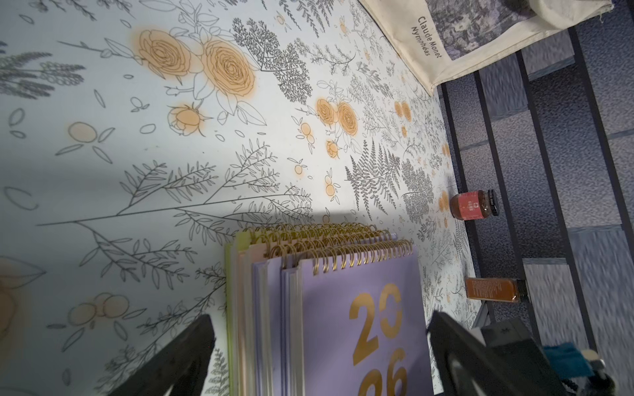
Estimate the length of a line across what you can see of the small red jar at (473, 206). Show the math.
Real size: about 6.1 cm
Endpoints: (471, 191), (475, 219)
Size in the image = sqrt((475 - 471)^2 + (219 - 191)^2) = 28 px
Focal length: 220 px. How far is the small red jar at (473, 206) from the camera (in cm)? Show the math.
Distance = focal length * real size / size in the image = 220 * 6.1 / 28 = 47.9 cm
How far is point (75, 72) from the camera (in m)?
0.11
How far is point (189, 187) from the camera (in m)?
0.13
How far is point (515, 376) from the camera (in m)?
0.06
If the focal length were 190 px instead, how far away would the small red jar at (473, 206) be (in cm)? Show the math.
Distance = focal length * real size / size in the image = 190 * 6.1 / 28 = 41.4 cm
